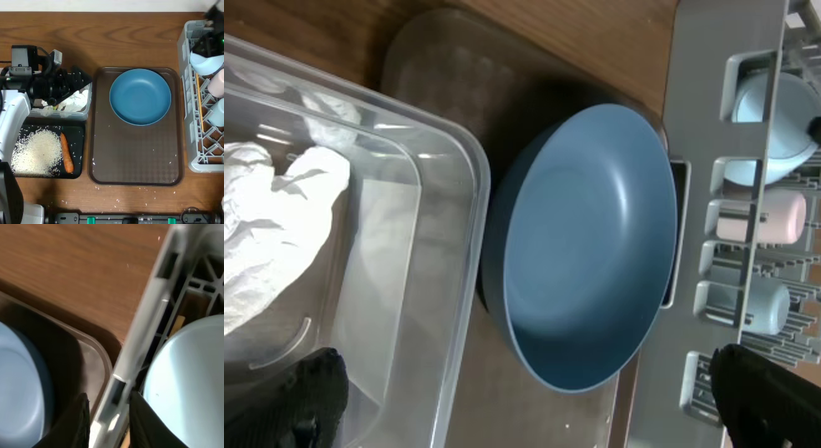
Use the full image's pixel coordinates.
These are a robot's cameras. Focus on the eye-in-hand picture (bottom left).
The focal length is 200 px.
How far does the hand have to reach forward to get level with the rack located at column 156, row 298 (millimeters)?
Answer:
45
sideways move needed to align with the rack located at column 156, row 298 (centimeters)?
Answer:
right by 3.0
